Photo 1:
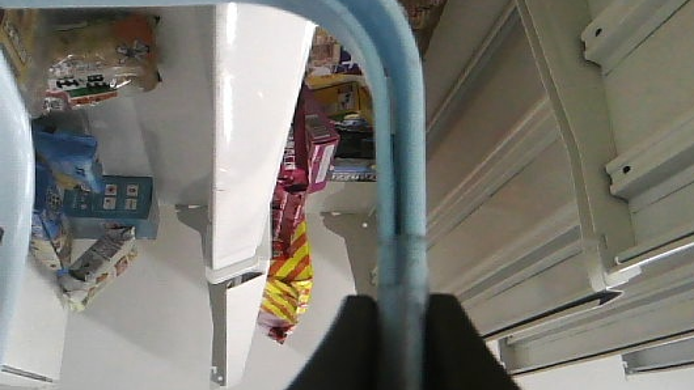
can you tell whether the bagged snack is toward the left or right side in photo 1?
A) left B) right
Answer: A
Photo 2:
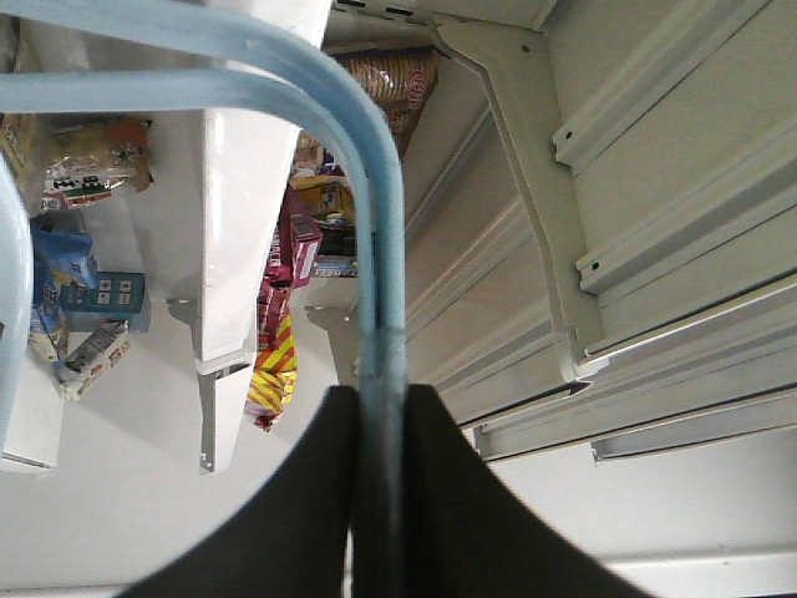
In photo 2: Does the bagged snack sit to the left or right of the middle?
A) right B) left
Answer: B
